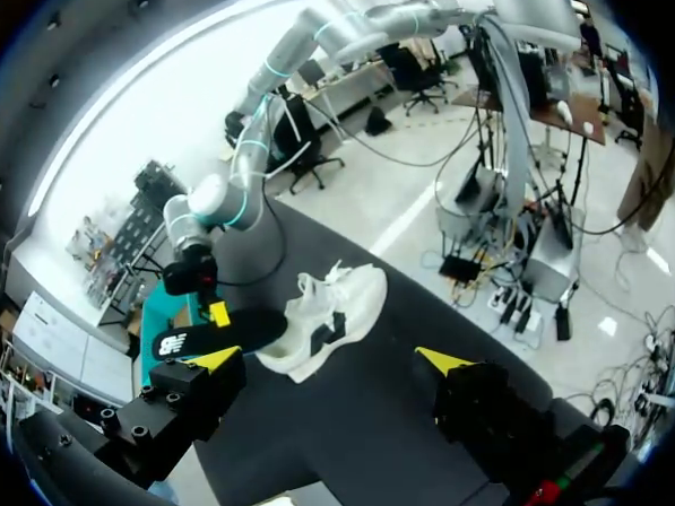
The distance of the surface at (311, 207) from the surface at (233, 390) is about 225.2 cm.
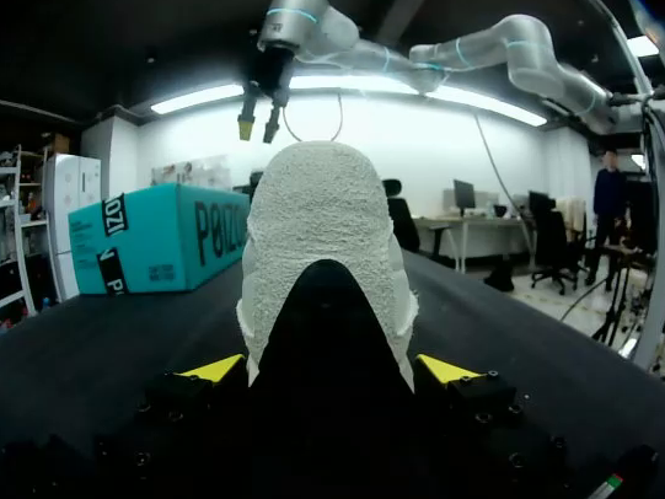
The distance of the surface at (257, 207) from the surface at (530, 386) is about 17.2 cm.
